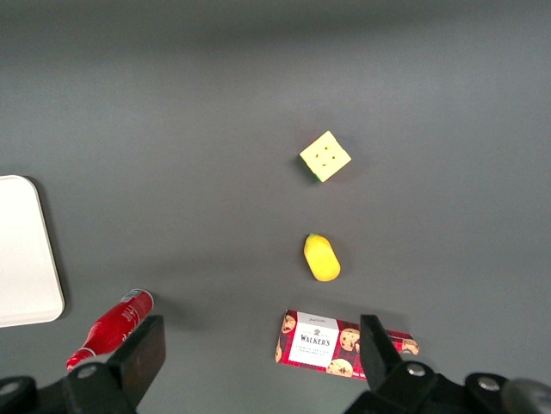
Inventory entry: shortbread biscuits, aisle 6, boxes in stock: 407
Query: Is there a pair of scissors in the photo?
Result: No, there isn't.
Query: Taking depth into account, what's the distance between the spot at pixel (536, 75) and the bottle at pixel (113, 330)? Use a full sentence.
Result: The actual distance between the spot at pixel (536, 75) and the bottle at pixel (113, 330) is close to 78.4 centimeters.
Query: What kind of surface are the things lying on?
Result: A plain, dark grey surface.
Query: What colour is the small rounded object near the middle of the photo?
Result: It is yellow.
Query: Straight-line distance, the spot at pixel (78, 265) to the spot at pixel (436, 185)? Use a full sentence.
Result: The distance from the spot at pixel (78, 265) to the spot at pixel (436, 185) is 64.8 centimeters.
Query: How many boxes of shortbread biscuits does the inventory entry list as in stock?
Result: 407 boxes
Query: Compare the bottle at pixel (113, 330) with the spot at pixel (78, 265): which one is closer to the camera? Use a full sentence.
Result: Looking at the bottle at pixel (113, 330) and the spot at pixel (78, 265), what sits nearer the lens is the bottle at pixel (113, 330).
